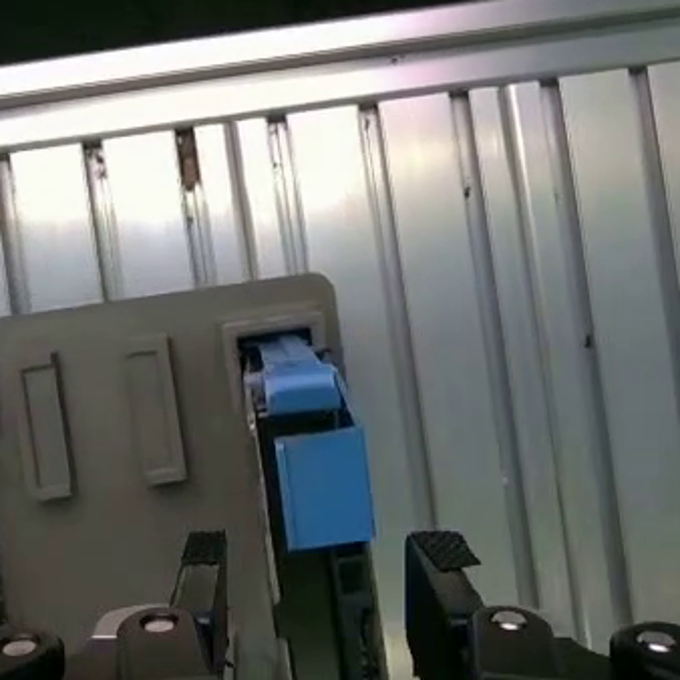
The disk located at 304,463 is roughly 0.020 m across.
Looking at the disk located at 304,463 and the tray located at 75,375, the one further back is the tray.
